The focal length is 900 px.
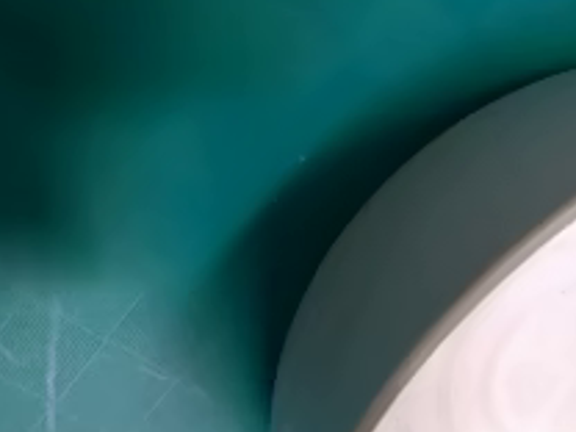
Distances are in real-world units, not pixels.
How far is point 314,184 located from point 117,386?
4.0 cm

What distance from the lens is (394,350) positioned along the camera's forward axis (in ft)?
0.285

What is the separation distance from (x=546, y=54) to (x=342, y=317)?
0.159 feet

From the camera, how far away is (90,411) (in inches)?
5.05

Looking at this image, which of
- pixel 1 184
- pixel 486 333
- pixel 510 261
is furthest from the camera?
pixel 486 333

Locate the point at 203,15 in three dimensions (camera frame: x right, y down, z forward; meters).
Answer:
(-0.010, -0.025, 0.112)

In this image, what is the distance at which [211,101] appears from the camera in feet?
0.382

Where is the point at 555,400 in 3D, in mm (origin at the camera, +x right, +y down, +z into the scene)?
(43, 30, 143)

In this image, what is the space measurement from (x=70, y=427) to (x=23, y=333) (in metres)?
0.017

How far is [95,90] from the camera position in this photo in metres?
0.112

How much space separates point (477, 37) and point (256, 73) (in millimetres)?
30

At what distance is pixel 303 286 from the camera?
0.424 ft

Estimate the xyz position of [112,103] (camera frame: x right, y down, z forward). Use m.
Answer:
(-0.022, -0.014, 0.113)

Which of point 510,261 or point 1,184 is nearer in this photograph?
point 510,261

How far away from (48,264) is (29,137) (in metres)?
0.018

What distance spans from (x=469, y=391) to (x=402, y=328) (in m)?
0.055

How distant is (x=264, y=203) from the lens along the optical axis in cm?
12.3

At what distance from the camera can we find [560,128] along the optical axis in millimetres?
101

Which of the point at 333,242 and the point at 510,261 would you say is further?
the point at 333,242

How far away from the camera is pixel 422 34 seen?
0.393ft

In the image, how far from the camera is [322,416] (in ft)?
0.313

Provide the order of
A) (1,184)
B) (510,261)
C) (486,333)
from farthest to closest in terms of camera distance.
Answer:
1. (486,333)
2. (1,184)
3. (510,261)
